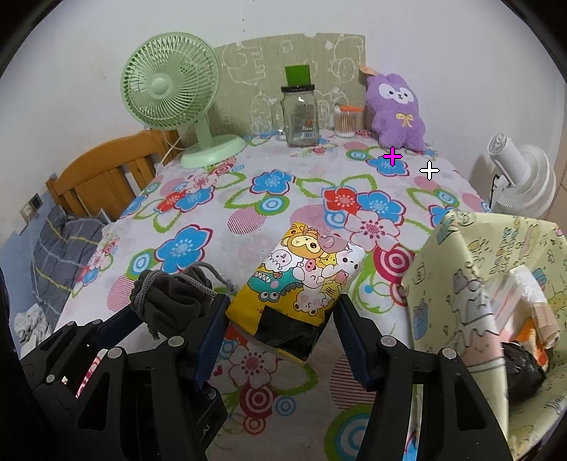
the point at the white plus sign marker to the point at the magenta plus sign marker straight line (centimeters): 8.4
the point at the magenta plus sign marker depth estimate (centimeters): 38.2
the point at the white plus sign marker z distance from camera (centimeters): 33.7
